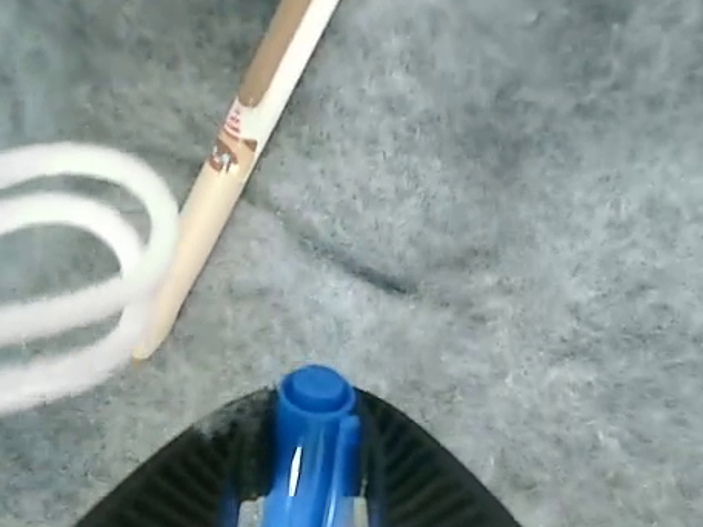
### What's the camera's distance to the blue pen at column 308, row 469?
11.9 centimetres

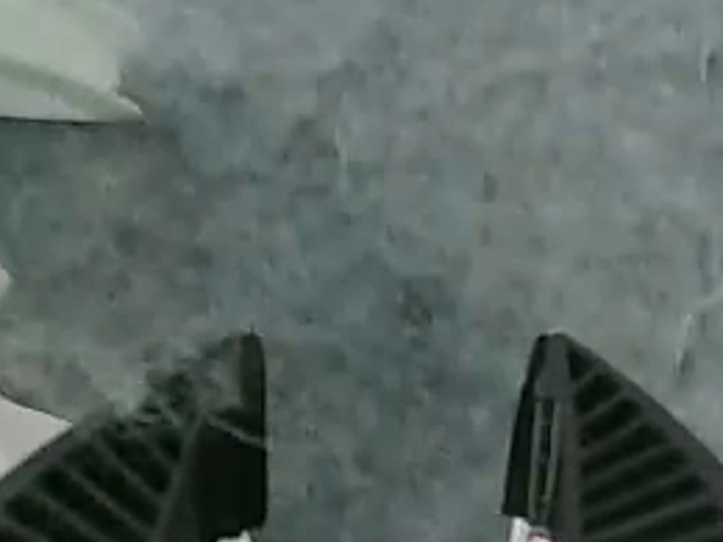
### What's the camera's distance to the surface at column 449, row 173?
30.6 centimetres

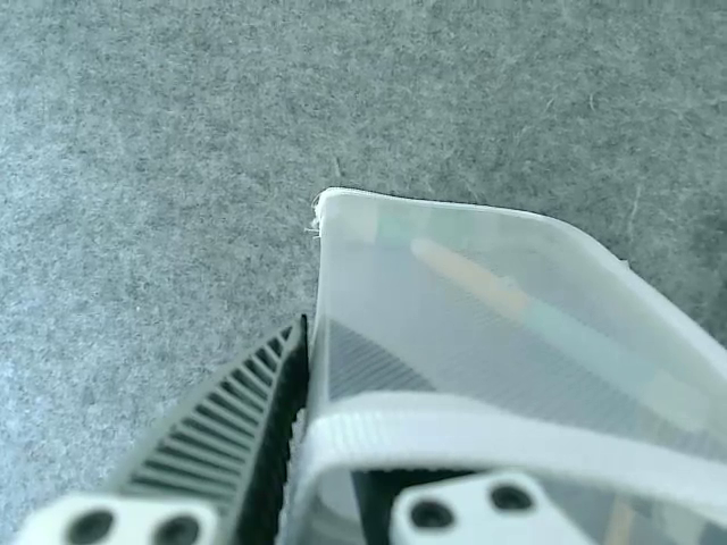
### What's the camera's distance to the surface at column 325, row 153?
30.2 centimetres

